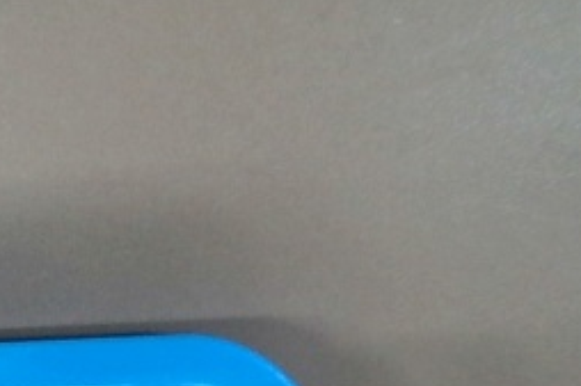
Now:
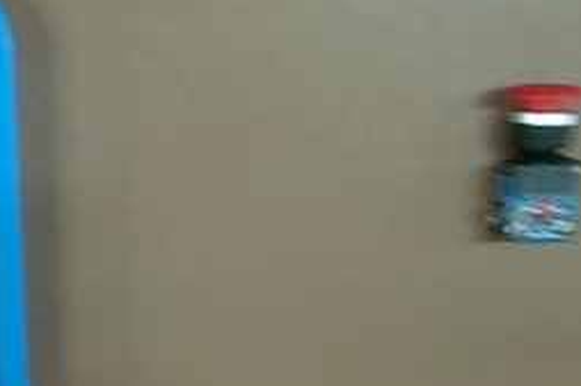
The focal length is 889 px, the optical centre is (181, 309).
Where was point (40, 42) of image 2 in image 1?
out of view
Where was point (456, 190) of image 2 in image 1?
out of view
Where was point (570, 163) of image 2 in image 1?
out of view
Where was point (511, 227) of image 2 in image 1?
out of view
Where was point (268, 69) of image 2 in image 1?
out of view
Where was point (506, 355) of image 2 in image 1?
out of view
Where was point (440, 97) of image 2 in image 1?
out of view
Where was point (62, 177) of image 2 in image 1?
out of view
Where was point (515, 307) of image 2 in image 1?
out of view
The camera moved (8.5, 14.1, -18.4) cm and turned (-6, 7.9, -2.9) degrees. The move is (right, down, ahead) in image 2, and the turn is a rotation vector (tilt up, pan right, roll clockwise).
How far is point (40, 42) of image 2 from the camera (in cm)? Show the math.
Same point in image 1: out of view, so can't triangulate
Depth: about 45.2 cm
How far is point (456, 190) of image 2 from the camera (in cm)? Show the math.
Same point in image 1: out of view, so can't triangulate
Depth: about 47.2 cm
